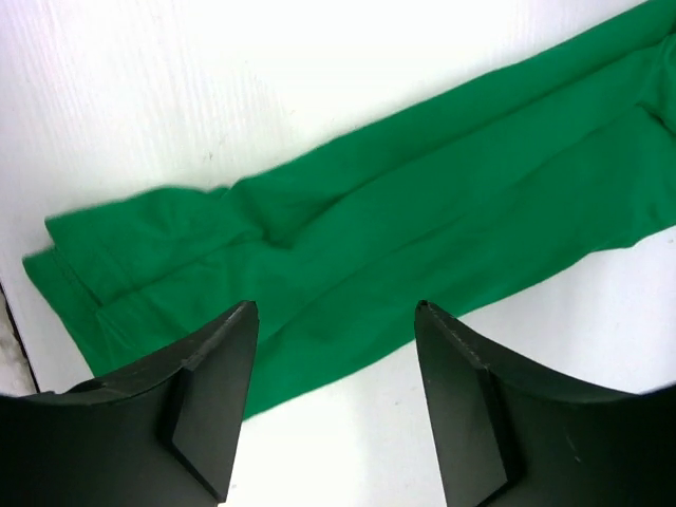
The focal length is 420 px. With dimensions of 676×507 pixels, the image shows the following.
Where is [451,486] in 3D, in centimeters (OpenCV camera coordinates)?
(2.9, 5.8, 10.3)

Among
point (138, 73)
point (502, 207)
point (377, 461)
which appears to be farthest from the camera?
point (377, 461)

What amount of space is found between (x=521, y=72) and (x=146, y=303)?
0.270m

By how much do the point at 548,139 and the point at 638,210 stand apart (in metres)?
0.111

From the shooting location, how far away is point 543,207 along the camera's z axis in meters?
0.293

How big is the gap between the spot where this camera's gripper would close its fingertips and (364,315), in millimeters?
130

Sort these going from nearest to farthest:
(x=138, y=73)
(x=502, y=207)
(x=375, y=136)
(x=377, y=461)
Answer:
(x=138, y=73)
(x=375, y=136)
(x=502, y=207)
(x=377, y=461)

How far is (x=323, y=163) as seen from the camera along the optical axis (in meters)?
0.245

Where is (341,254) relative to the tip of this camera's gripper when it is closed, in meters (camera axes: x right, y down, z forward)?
(0.005, -0.019, 0.106)

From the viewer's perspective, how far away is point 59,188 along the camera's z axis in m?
0.218

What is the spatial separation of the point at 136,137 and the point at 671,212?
393mm

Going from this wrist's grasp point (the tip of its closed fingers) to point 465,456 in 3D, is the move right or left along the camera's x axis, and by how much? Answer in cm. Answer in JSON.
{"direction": "right", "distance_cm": 2.9}

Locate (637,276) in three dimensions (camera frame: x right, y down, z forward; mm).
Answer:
(254, 21, 345)

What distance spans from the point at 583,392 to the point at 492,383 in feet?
0.049

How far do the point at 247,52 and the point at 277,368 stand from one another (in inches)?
7.37

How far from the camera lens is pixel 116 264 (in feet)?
0.739

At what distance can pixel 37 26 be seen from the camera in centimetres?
19.9

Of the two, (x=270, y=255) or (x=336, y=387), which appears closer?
(x=270, y=255)

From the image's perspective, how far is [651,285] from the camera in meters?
0.352

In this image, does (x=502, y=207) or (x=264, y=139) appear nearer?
(x=264, y=139)

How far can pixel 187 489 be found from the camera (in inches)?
3.27

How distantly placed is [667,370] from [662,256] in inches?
4.64

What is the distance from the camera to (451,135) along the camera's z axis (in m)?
0.262

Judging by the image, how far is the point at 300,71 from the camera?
23.6cm

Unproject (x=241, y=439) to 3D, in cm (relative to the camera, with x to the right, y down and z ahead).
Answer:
(-6.4, 12.9, 28.4)

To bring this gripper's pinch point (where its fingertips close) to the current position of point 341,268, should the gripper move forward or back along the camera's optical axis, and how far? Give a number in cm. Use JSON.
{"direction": "forward", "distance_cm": 10.9}

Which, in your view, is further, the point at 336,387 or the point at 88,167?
the point at 336,387
